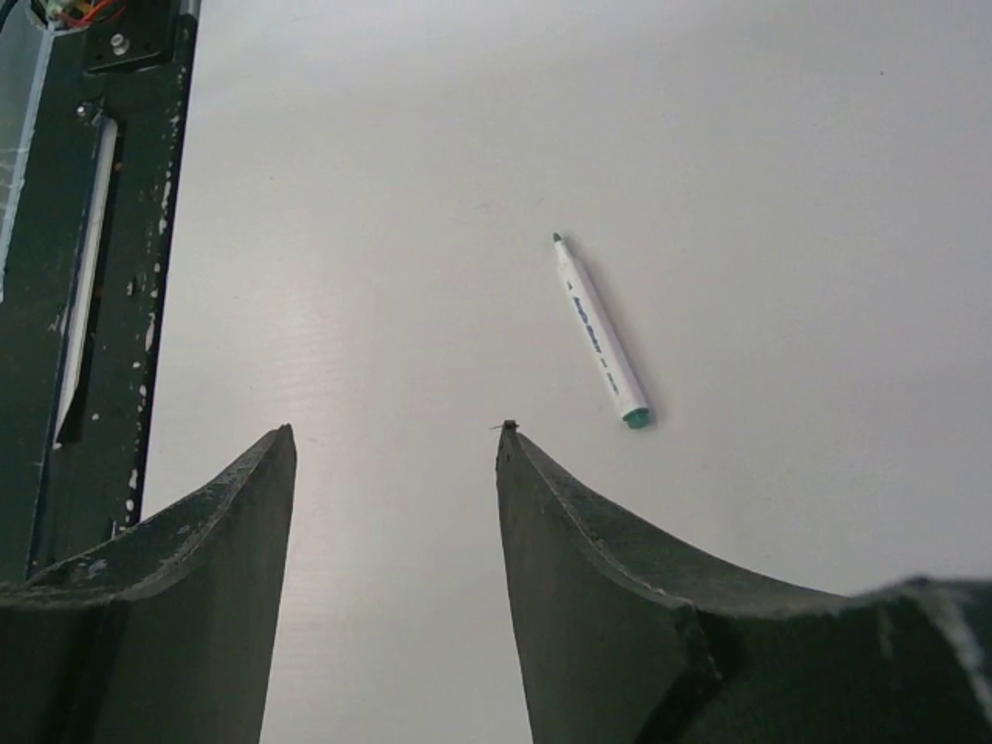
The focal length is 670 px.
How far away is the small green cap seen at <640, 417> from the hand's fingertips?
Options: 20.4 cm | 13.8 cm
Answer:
20.4 cm
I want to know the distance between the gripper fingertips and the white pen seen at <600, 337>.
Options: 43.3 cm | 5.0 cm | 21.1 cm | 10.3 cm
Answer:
21.1 cm
